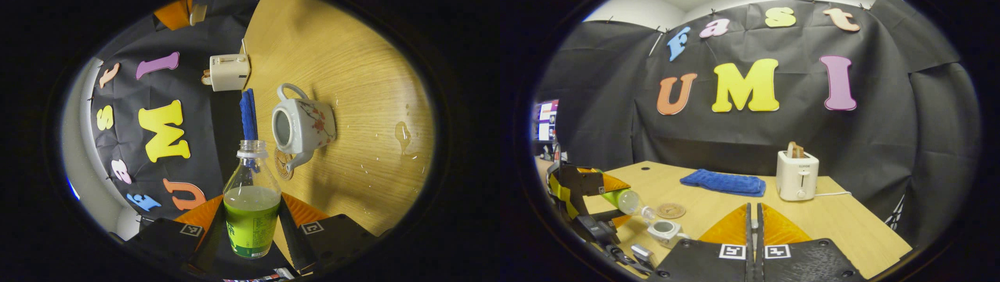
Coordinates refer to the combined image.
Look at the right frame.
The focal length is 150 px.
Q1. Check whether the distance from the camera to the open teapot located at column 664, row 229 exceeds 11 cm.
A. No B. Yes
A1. B. Yes

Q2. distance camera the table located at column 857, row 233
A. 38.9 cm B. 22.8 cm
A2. B. 22.8 cm

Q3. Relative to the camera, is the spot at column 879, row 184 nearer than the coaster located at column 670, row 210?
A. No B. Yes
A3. A. No

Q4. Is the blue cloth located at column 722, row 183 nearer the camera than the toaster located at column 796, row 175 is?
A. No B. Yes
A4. A. No

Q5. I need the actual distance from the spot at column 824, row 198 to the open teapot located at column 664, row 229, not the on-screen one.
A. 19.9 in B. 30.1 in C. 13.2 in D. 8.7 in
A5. A. 19.9 in

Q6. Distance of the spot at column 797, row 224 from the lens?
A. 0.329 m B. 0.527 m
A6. A. 0.329 m

